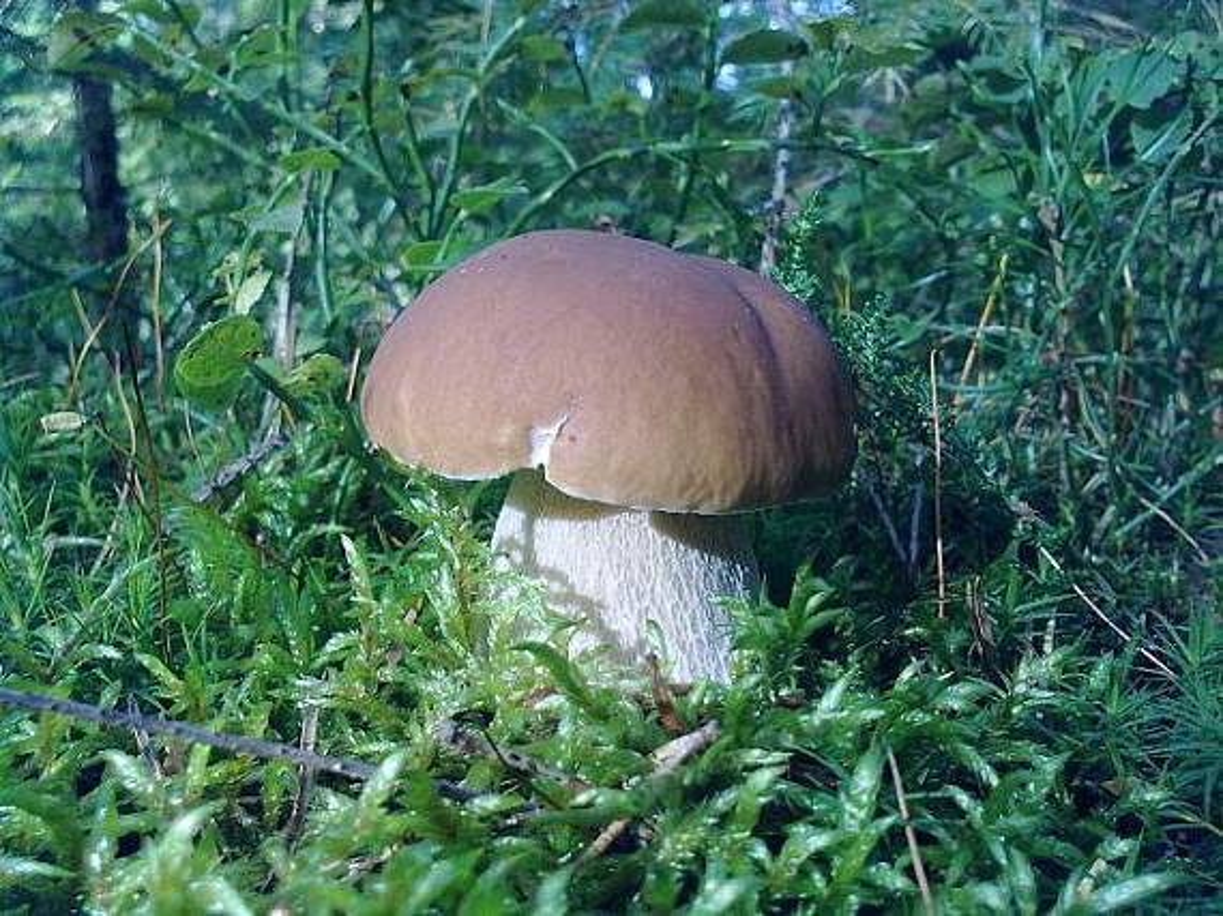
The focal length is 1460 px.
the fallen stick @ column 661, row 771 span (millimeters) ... 42
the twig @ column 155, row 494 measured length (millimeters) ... 83
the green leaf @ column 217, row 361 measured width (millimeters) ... 15
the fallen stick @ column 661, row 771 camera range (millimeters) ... 302
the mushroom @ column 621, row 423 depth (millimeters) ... 313
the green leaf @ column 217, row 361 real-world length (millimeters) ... 25
